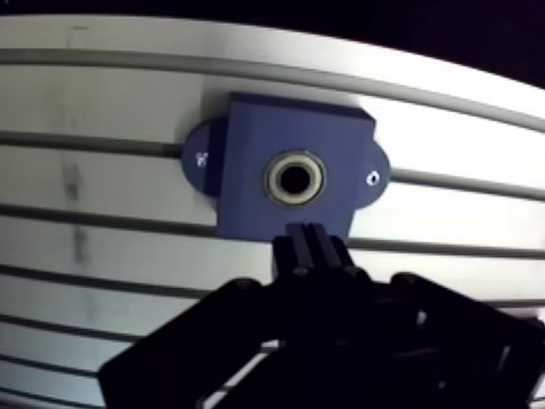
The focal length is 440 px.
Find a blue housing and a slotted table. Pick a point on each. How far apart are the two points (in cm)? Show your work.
Blue housing: at (250, 152), depth ≈ 21.9 cm
Slotted table: at (33, 117), depth ≈ 23.3 cm
Gap across the image ≈ 12.6 cm
Depth gap = 23.3 - 21.9 = 1.4 cm
Total distance = √(gap across the image² + depth gap²) = √(12.6² + 1.4²) = 12.7 cm
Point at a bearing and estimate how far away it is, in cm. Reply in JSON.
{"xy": [295, 178], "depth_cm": 22.6}
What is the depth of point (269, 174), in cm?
22.2
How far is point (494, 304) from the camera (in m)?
0.303
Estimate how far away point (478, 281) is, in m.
0.291
